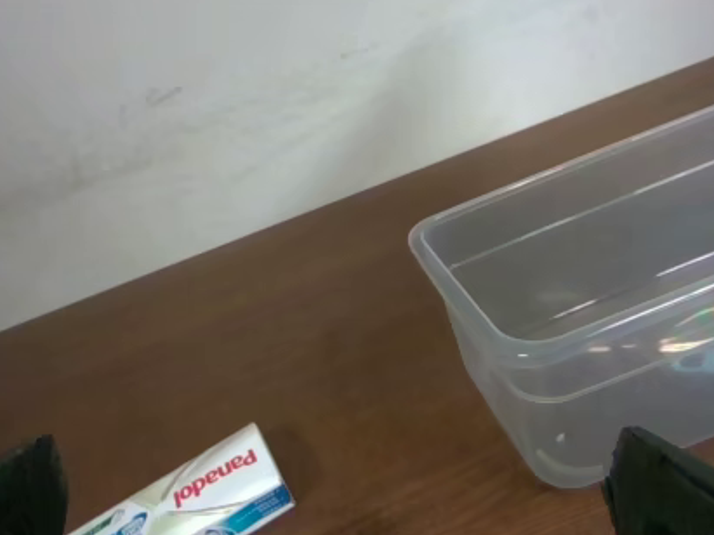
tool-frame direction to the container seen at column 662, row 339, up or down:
down
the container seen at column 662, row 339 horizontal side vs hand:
right
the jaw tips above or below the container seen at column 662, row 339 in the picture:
below
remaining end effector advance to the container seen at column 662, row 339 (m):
0.11
